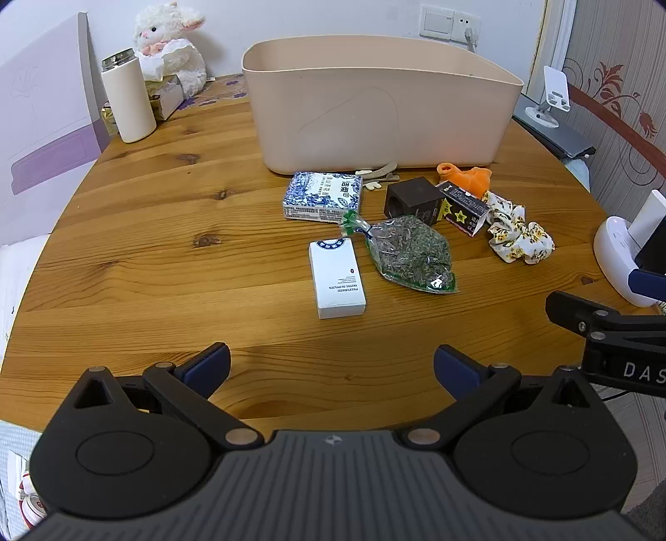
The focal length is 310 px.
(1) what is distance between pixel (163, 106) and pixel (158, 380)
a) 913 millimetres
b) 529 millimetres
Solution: b) 529 millimetres
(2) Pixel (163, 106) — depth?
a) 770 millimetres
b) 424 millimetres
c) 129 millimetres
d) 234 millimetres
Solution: b) 424 millimetres
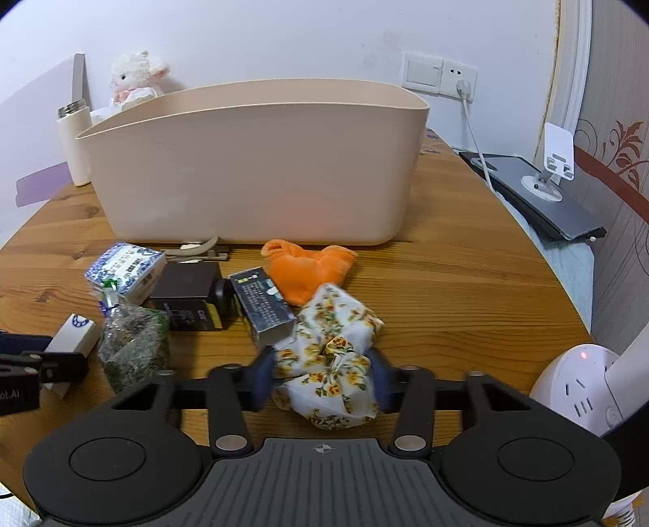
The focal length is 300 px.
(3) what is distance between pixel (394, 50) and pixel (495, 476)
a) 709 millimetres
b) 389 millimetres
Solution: a) 709 millimetres
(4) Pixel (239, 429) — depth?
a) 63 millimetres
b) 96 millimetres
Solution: a) 63 millimetres
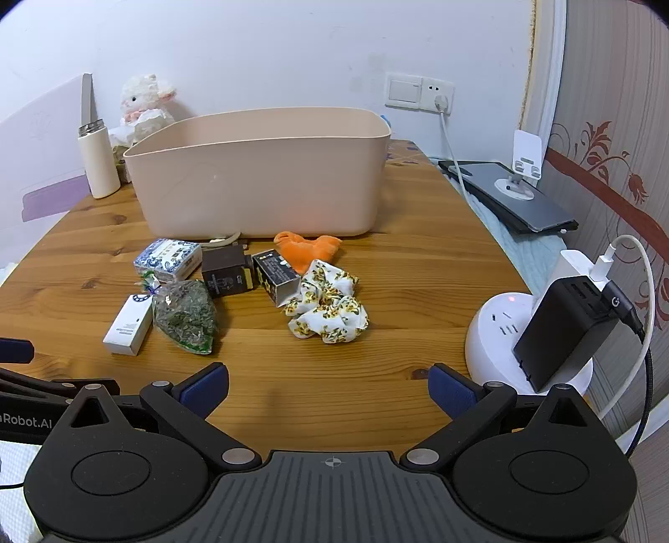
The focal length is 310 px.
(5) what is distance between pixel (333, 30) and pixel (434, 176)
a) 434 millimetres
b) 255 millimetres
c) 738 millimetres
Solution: a) 434 millimetres
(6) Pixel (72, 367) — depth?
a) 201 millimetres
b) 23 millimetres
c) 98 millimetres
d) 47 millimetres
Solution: a) 201 millimetres
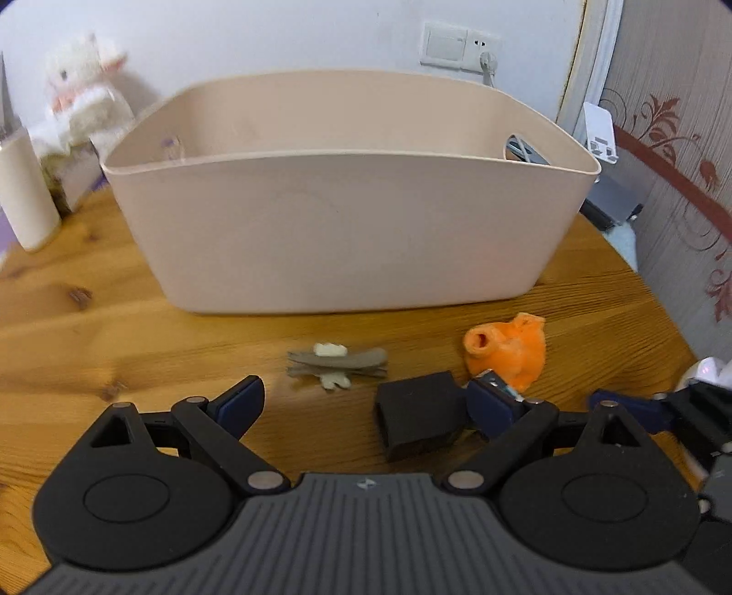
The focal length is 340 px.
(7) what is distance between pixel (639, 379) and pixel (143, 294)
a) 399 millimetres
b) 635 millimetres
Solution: a) 399 millimetres
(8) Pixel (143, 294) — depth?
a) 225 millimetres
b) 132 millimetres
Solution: a) 225 millimetres
